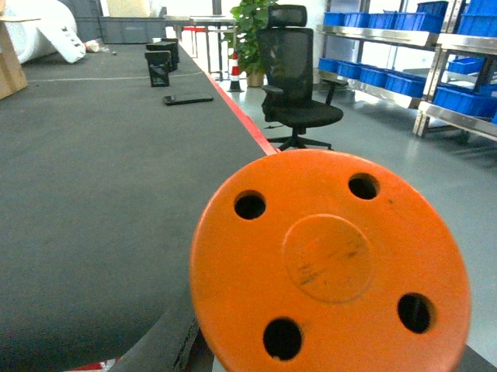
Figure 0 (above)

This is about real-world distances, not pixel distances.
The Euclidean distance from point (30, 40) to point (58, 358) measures 178.3 cm.
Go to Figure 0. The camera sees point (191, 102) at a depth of 106.1 cm.
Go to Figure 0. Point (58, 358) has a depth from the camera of 33.4 cm.
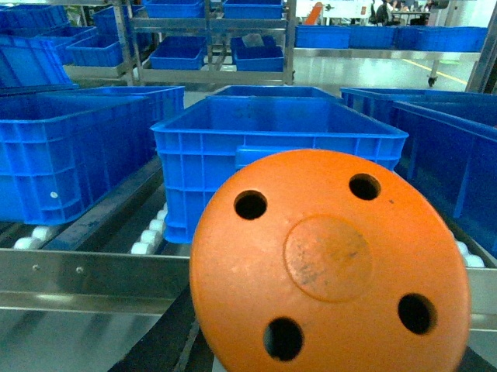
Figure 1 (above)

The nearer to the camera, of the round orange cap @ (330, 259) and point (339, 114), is the round orange cap @ (330, 259).
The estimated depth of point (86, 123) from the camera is 50.6 cm.
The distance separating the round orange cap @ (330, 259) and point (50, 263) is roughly 42.3 cm.
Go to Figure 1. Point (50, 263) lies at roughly 38.8 cm from the camera.
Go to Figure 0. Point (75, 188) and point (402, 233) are 61.1 cm apart.
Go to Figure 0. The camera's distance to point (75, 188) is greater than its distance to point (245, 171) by 48.3 cm.
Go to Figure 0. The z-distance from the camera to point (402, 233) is 7.6 cm.
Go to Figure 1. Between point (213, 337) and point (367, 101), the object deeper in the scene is point (367, 101).
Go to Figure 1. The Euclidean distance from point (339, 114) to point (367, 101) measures 24.9 cm.
